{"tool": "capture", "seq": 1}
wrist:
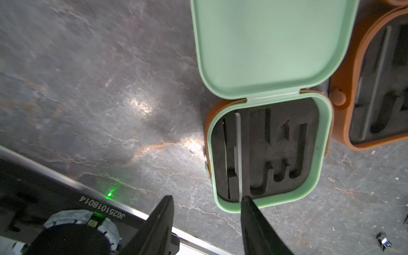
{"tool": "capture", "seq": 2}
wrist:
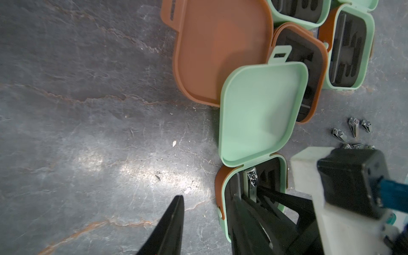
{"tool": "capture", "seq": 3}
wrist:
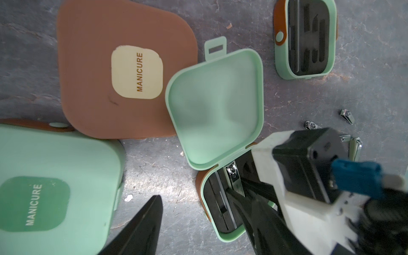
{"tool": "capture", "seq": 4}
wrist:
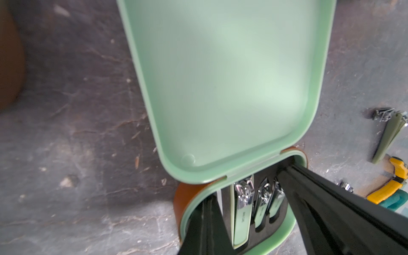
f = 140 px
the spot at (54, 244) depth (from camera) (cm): 7.6
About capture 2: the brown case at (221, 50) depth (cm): 13.0
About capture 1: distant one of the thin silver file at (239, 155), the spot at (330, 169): spot at (330, 169)
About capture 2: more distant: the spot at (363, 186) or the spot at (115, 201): spot at (115, 201)
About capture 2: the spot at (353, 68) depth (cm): 23.8
